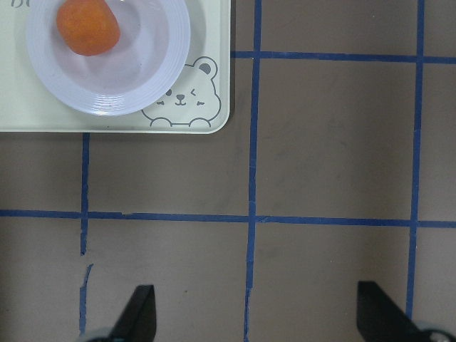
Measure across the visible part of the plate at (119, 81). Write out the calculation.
Physical span ≈ 21.4 cm
Edges: (30, 57), (186, 57)
Apparent span = 186 − 30 = 156 px
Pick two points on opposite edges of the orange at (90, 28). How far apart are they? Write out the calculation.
Physical span ≈ 7.5 cm
Edges: (58, 28), (119, 28)
Apparent span = 119 − 58 = 61 px
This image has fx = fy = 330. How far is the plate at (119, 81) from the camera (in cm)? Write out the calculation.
Distance = focal length × physical span ÷ apparent span = 330 × 21.4 ÷ 156 = 45.3 cm
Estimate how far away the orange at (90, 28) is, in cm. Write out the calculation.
Distance = focal length × physical span ÷ apparent span = 330 × 7.5 ÷ 61 = 40.6 cm
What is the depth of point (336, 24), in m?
0.477
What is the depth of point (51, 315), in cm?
48.8
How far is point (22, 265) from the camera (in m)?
0.486
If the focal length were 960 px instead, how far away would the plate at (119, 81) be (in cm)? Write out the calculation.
Distance = focal length × physical span ÷ apparent span = 960 × 21.4 ÷ 156 = 131.7 cm
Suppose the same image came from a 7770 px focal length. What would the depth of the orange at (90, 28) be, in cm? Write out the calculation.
Distance = focal length × physical span ÷ apparent span = 7770 × 7.5 ÷ 61 = 955.3 cm
